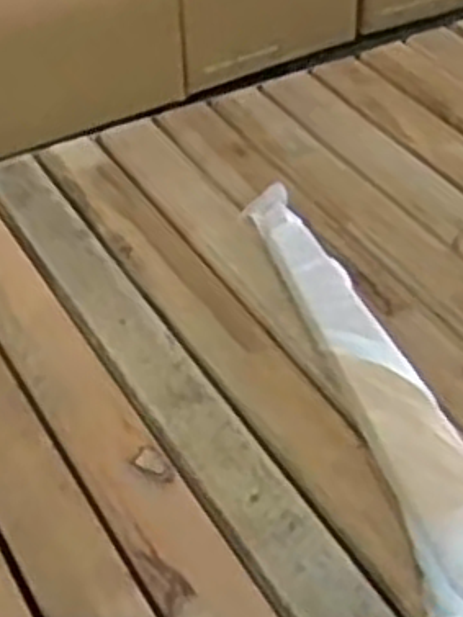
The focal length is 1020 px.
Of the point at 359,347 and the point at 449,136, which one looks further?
the point at 449,136

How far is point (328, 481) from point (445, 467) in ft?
0.42

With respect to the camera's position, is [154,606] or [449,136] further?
[449,136]

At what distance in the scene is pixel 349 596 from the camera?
3.324 ft

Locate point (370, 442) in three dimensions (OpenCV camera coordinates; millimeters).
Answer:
(154, 149, 1135)

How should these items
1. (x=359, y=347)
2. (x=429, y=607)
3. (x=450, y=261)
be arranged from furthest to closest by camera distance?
(x=450, y=261) > (x=359, y=347) > (x=429, y=607)

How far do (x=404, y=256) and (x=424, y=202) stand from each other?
0.478ft

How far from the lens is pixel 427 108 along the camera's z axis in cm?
165.1

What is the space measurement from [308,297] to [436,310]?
172 millimetres

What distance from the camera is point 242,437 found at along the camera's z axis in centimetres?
113.8

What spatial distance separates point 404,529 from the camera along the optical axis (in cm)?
107.1

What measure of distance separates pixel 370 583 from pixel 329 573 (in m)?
0.04

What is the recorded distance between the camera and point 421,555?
1.01m

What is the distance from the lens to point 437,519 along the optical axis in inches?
41.26

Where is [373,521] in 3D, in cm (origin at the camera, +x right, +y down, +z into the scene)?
(15.1, 22.6, 108.4)

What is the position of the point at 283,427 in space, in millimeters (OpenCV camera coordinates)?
(58, 133, 1140)

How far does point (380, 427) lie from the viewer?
1138 mm

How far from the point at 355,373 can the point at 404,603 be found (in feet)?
0.86

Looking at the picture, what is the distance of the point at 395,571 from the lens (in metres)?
1.05

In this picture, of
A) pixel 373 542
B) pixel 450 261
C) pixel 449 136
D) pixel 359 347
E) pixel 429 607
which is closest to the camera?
pixel 429 607

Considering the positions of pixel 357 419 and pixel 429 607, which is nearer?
pixel 429 607

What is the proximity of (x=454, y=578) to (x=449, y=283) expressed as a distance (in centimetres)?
44.4

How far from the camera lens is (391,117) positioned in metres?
1.58
